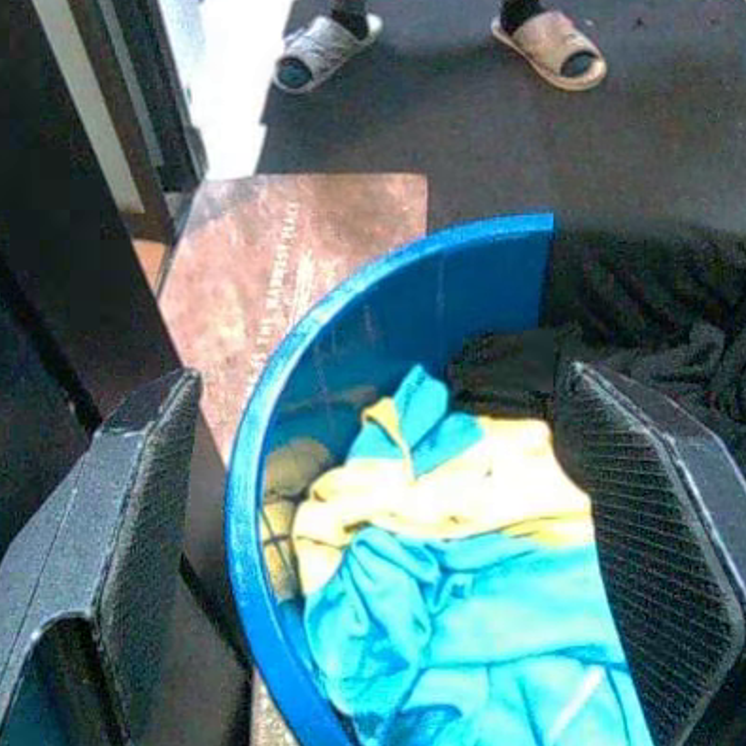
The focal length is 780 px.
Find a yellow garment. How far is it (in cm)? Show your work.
Pixel: (505, 484)
Opposite edges: (302, 504), (554, 458)
Size in the image = √((554 − 302)² + (504 − 458)²) = 256 px
True size ≈ 13.5 cm
Distance from the camera = focal length × true size ÷ size in the image = 780 × 13.5 ÷ 256 = 41.1 cm
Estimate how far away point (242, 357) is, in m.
1.042
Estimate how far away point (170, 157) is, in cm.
124.9
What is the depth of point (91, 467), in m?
0.085
